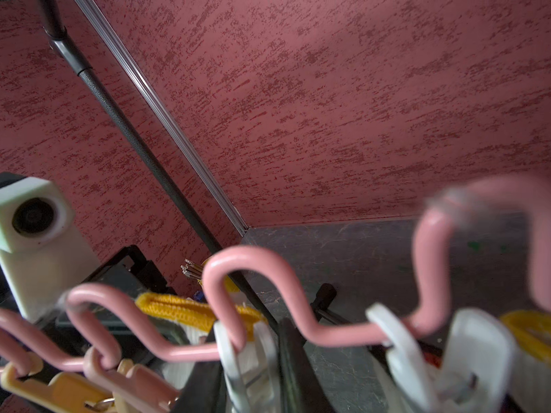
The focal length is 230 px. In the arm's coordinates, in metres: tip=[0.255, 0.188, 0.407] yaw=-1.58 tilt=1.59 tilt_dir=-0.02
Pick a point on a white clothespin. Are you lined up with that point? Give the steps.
White clothespin: pixel (231, 363)
Spot straight below the gripper: (255, 334)
Gap right in the picture ≈ 0.002 m
Gap up in the picture ≈ -0.021 m
Picture right, in the arm's axes = (cos(yaw), sin(yaw)) = (cos(-1.58), sin(-1.58)) = (-0.009, -1.000)
Picture up, in the arm's axes = (-sin(yaw), cos(yaw)) = (1.000, -0.009)
Move = gap right × picture right + gap up × picture up = 0.002 × (-0.009, -1.000) + (-0.021) × (1.000, -0.009) = (-0.021, -0.002) m
Target = tip + move = (0.255, 0.188) + (-0.021, -0.002) = (0.234, 0.186) m
Length of the move = √((-0.021)² + (-0.002)²) = 0.021 m
Lined up (within 0.02 m)? 0.021 ≥ 0.02, so no
